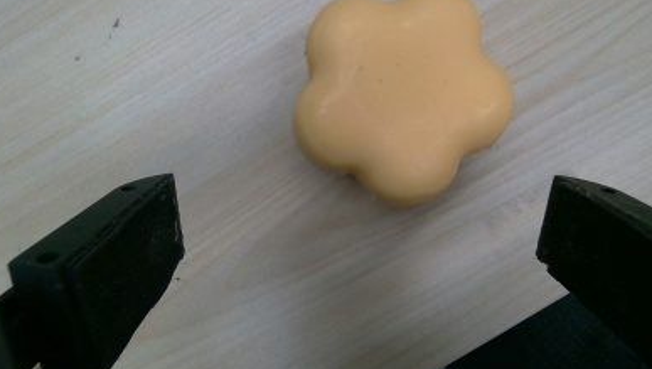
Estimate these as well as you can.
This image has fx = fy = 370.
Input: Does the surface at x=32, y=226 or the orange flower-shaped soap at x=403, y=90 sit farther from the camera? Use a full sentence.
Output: Out of the surface at x=32, y=226 and the orange flower-shaped soap at x=403, y=90, the one further from the camera is the surface at x=32, y=226.
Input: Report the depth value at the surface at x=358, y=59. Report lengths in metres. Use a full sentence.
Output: The z-distance from the camera to the surface at x=358, y=59 is 0.101 m.
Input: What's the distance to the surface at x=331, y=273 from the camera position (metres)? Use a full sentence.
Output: In this image, the depth of the surface at x=331, y=273 is roughly 0.137 m.
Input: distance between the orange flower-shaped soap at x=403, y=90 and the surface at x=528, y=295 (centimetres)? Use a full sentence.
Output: Measured point to point, the orange flower-shaped soap at x=403, y=90 and the surface at x=528, y=295 are 9.4 cm apart.
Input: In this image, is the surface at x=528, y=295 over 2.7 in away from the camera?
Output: yep
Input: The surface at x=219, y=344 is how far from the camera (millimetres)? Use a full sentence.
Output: From where the picture was taken, the surface at x=219, y=344 is about 139 mm away.
